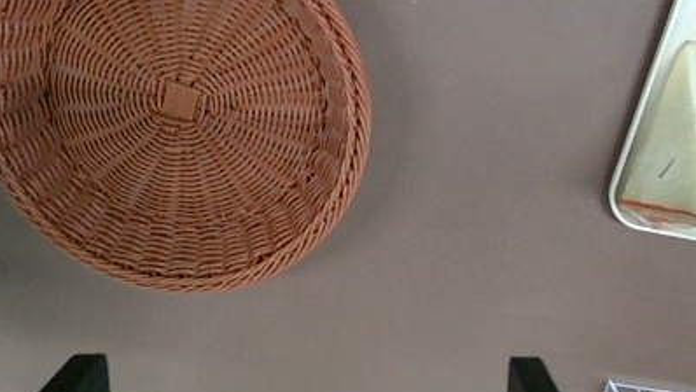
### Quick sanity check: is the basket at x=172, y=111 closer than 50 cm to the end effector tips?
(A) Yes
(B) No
(A)

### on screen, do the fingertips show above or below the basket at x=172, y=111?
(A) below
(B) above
(A)

